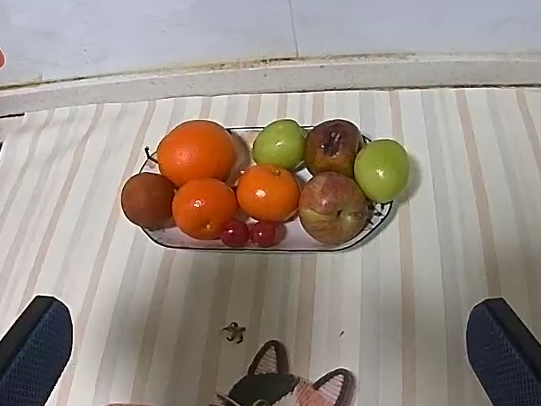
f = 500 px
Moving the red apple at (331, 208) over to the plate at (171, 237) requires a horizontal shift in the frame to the left.
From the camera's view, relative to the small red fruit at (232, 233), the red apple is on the right.
